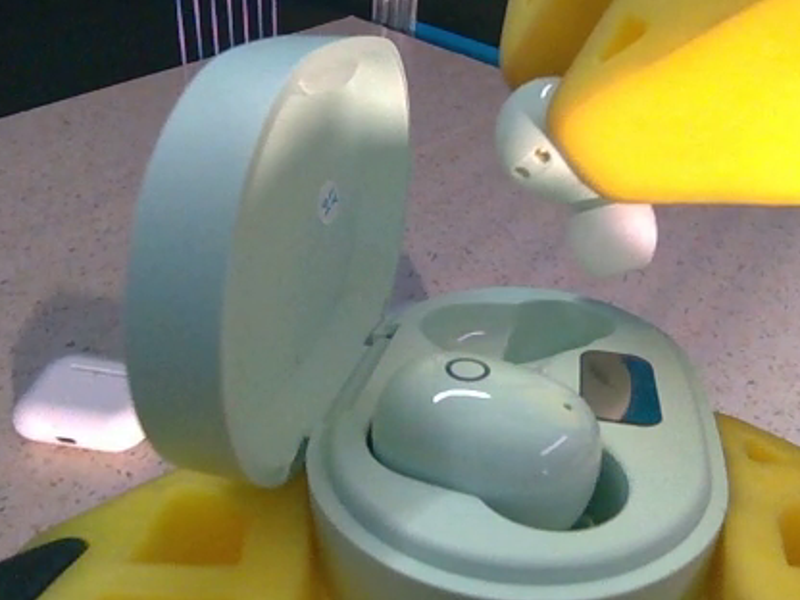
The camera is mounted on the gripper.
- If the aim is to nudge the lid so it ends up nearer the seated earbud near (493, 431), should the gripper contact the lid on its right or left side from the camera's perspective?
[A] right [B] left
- [B] left
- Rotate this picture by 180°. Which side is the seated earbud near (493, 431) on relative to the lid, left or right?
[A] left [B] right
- [A] left
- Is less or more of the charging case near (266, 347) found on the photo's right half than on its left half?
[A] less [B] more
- [A] less
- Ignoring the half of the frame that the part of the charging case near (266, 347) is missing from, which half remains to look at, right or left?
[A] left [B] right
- [A] left
